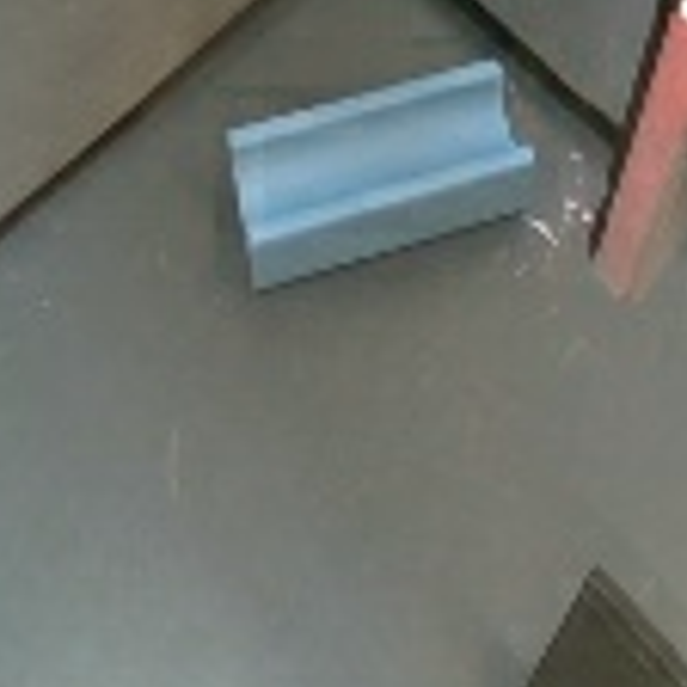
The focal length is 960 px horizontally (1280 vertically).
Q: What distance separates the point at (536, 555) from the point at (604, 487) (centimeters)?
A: 2.8
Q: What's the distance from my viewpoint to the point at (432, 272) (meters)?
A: 0.335
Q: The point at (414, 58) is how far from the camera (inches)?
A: 14.7
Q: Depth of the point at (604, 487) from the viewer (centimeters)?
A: 30.5
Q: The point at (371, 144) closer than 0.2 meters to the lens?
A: no
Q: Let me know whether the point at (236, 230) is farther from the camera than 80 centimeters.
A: no
